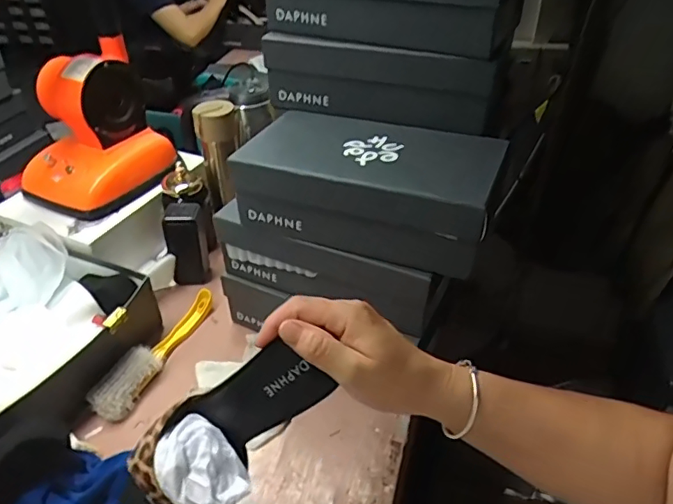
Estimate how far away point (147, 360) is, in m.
0.741
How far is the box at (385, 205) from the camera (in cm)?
65.2
